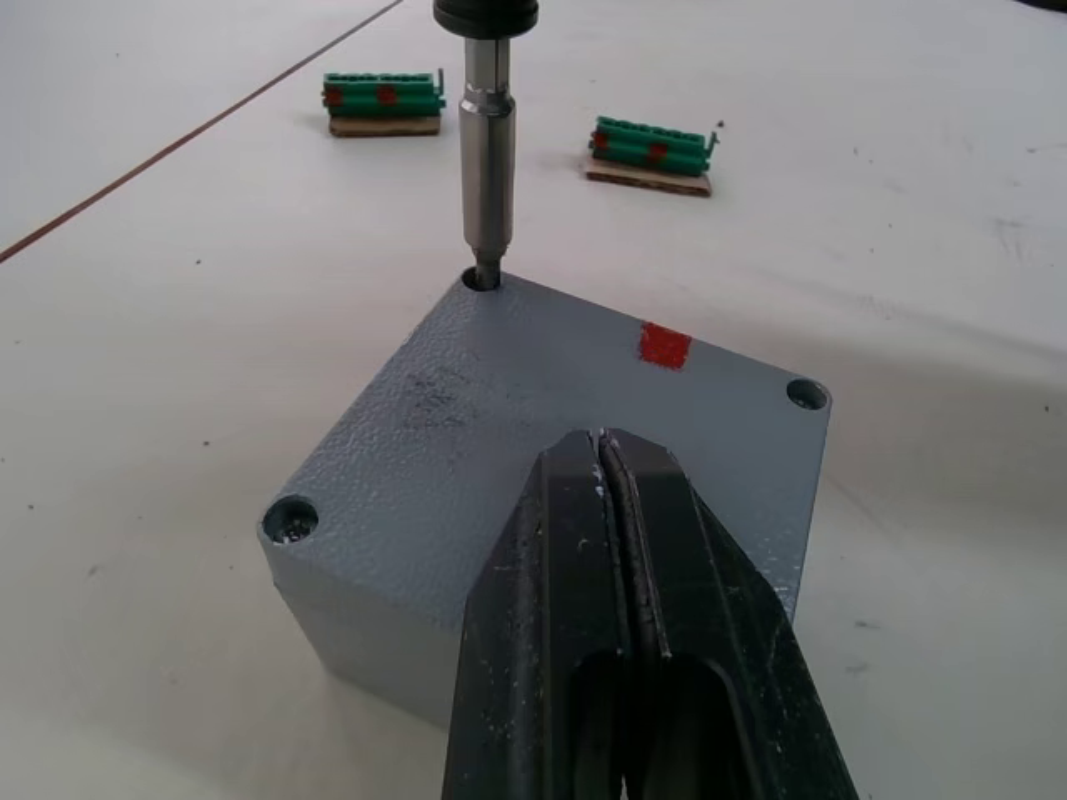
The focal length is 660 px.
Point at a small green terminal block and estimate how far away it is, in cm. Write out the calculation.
Pixel: (627, 142)
Endpoints: (591, 138), (708, 155)
Size in the image = √((708 - 591)² + (155 - 138)²) = 118 px
Actual size ≈ 4.7 cm
Depth = focal length · actual size / size in the image = 660 · 4.7 / 118 = 26.3 cm
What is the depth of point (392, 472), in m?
0.104
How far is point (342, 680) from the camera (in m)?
0.132
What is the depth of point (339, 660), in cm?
12.0
